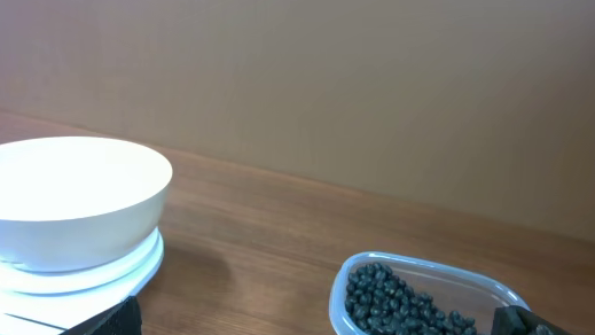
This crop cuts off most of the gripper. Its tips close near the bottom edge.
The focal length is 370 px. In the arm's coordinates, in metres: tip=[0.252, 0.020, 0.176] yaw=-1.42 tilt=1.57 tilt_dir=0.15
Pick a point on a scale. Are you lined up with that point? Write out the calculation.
Scale: at (56, 300)
Where the gripper would land if it went straight down: below the image
Error right in the image ≈ -0.185 m
Error up in the image ≈ 0.155 m
Image right, in the arm's axes = (cos(yaw), sin(yaw)) = (cos(-1.42), sin(-1.42)) = (0.150, -0.989)
Image up, in the arm's axes = (-sin(yaw), cos(yaw)) = (0.989, 0.150)
Move = error right * image right + error up * image up = -0.185 * (0.150, -0.989) + 0.155 * (0.989, 0.150) = (0.126, 0.206) m
Goal = tip + move = (0.252, 0.020) + (0.126, 0.206) = (0.378, 0.226) m
Length of the move = sqrt(0.126^2 + 0.206^2) = 0.241 m
Lined up (within 0.02 m)? 0.241 >= 0.02, so no
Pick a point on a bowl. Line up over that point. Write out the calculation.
Bowl: at (62, 194)
Where the gripper would land if it went straight down: below the image
Error right in the image ≈ -0.246 m
Error up in the image ≈ 0.265 m
Image right, in the arm's axes = (cos(yaw), sin(yaw)) = (cos(-1.42), sin(-1.42)) = (0.150, -0.989)
Image up, in the arm's axes = (-sin(yaw), cos(yaw)) = (0.989, 0.150)
Move = error right * image right + error up * image up = -0.246 * (0.150, -0.989) + 0.265 * (0.989, 0.150) = (0.225, 0.283) m
Goal = tip + move = (0.252, 0.020) + (0.225, 0.283) = (0.477, 0.303) m
Length of the move = sqrt(0.225^2 + 0.283^2) = 0.362 m
Lined up to begin with (within 0.02 m)? 0.362 >= 0.02, so no
